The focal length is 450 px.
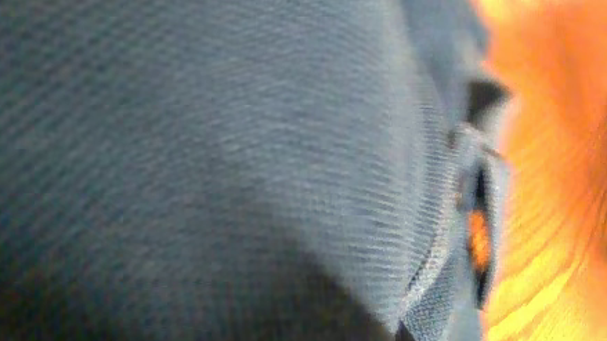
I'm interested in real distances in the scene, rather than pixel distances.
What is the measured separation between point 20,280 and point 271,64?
67 mm

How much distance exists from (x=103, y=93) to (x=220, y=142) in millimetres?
24

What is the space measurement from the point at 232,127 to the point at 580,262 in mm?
445

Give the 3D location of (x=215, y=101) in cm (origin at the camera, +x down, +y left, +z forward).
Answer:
(-1.5, 1.9, 9.6)

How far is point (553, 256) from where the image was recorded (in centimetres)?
37.8

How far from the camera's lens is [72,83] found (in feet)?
0.264

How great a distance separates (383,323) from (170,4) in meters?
0.080

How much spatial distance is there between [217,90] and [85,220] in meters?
0.038

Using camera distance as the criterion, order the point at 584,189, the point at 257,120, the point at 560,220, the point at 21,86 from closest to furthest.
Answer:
the point at 21,86
the point at 257,120
the point at 560,220
the point at 584,189

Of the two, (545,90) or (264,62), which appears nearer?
(264,62)

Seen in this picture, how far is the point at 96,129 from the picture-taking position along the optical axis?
82 mm

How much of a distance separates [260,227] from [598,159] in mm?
544

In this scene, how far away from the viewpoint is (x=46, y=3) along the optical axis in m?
0.080

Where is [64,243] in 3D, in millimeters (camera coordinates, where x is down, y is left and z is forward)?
(12, 41, 76)

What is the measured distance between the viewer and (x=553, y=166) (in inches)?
15.87

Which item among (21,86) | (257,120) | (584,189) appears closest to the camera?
(21,86)

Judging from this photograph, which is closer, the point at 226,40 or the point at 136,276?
the point at 136,276

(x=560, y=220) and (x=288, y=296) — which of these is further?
(x=560, y=220)

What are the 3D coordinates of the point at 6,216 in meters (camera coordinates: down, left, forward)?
(0.007, 0.048, 0.072)

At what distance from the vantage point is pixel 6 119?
0.241ft

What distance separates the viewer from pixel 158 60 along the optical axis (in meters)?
0.092

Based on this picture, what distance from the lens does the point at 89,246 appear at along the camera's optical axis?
0.255 ft

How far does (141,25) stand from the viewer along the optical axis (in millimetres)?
91
